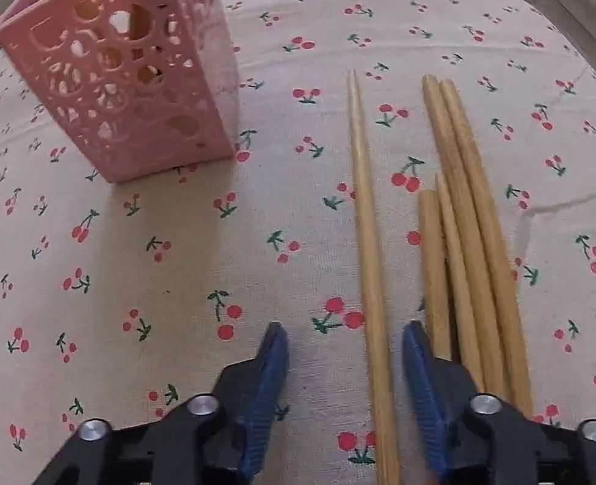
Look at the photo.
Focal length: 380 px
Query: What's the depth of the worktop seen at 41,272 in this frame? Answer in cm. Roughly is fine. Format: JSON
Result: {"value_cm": 15}
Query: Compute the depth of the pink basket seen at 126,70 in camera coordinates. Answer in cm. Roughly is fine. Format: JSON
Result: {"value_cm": 11}
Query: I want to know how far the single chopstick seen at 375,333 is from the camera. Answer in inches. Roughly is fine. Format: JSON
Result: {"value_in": 5}
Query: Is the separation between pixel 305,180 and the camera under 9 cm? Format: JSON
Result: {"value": false}
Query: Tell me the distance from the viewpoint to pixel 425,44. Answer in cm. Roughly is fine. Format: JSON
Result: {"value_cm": 19}
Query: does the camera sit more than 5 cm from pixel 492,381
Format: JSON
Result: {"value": true}
